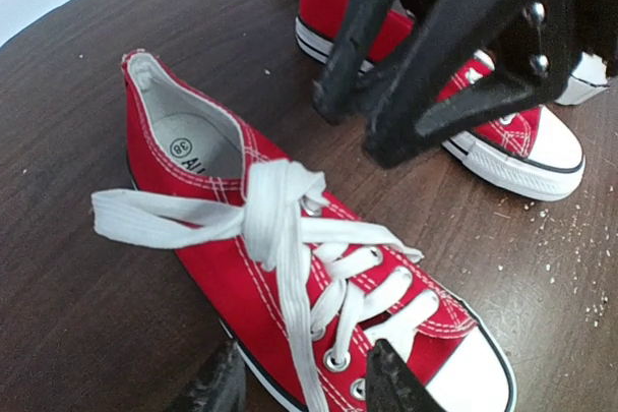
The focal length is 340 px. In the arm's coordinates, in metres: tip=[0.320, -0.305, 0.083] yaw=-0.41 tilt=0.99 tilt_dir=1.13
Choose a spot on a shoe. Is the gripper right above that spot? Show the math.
Shoe: pixel (194, 206)
Going straight down, the gripper lands at: (301, 358)
Error right in the image ≈ -0.037 m
Error up in the image ≈ 0.046 m
Image right, in the arm's axes = (cos(yaw), sin(yaw)) = (cos(-0.41), sin(-0.41)) = (0.917, -0.399)
Image up, in the arm's axes = (-sin(yaw), cos(yaw)) = (0.399, 0.917)
Move = error right × image right + error up × image up = -0.037 × (0.917, -0.399) + 0.046 × (0.399, 0.917) = (-0.016, 0.057) m
Target = tip + move = (0.320, -0.305) + (-0.016, 0.057) = (0.304, -0.248) m
Distance to move = √((-0.016)² + 0.057²) = 0.059 m
Lined up (within 0.02 m)? 0.059 ≥ 0.02, so no
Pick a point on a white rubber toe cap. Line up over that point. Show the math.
White rubber toe cap: pixel (472, 384)
Going straight down, the gripper lands at: (301, 358)
Error right in the image ≈ 0.070 m
Error up in the image ≈ -0.016 m
Image right, in the arm's axes = (cos(yaw), sin(yaw)) = (cos(-0.41), sin(-0.41)) = (0.917, -0.399)
Image up, in the arm's axes = (-sin(yaw), cos(yaw)) = (0.399, 0.917)
Move = error right × image right + error up × image up = 0.070 × (0.917, -0.399) + (-0.016) × (0.399, 0.917) = (0.058, -0.043) m
Target = tip + move = (0.320, -0.305) + (0.058, -0.043) = (0.378, -0.348) m
Distance to move = √(0.058² + (-0.043)²) = 0.072 m
Already lined up (within 0.02 m)? 0.072 ≥ 0.02, so no
